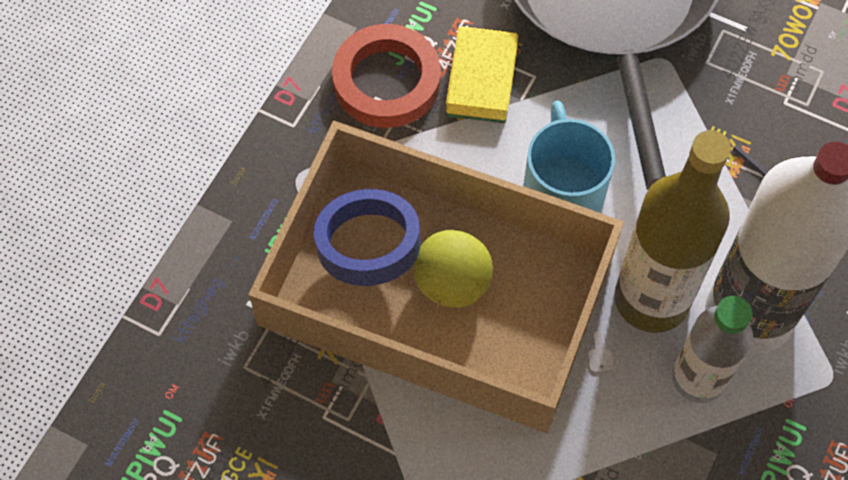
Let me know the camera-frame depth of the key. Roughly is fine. roughly 4 feet
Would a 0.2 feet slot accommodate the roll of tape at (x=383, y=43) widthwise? no
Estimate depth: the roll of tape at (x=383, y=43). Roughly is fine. roughly 5 feet
